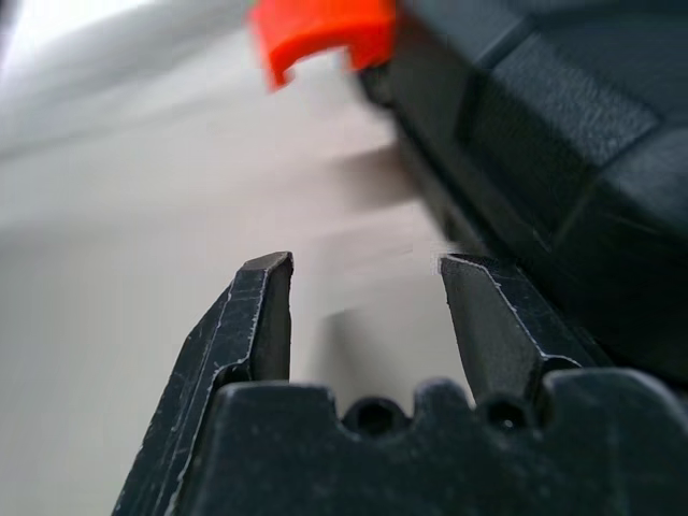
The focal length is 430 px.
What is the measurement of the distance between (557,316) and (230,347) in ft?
0.175

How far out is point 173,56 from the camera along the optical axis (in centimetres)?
21.3

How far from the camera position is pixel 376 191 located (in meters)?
0.137

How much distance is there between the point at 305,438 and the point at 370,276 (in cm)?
6.8

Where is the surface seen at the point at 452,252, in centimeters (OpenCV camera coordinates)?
(3.2, 0.0, 11.9)

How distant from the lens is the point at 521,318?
0.069 meters

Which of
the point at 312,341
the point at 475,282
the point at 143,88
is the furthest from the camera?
the point at 143,88

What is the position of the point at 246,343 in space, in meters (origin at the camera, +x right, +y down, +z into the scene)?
(-0.014, 0.014, 0.065)

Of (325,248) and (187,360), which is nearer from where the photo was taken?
(187,360)

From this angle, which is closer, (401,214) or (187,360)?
(187,360)

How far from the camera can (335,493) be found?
4.7 cm

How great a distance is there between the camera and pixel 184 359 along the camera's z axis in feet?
0.216

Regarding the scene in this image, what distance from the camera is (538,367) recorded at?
6.4cm

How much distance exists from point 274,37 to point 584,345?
0.098 metres

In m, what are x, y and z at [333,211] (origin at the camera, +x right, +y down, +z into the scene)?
(-0.001, -0.013, 0.134)

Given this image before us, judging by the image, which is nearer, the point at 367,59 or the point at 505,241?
the point at 505,241

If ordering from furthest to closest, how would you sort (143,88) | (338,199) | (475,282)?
(143,88) > (338,199) > (475,282)

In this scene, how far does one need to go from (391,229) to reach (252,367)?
0.074 metres

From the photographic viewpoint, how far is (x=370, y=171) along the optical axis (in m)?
0.142

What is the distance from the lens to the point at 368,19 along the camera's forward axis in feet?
0.343

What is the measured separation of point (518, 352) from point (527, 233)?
0.073ft

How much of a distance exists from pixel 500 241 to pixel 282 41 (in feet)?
0.236

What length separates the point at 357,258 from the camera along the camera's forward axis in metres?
0.122
